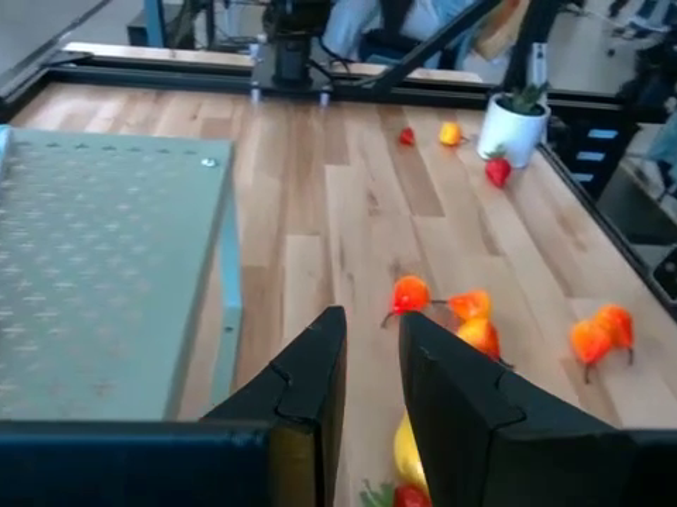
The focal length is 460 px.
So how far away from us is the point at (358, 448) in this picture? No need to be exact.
0.30 m

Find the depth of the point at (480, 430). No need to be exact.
0.06 m

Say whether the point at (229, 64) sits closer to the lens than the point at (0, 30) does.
yes

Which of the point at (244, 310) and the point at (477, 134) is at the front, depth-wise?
the point at (244, 310)

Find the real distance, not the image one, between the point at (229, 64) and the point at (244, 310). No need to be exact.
0.57 m

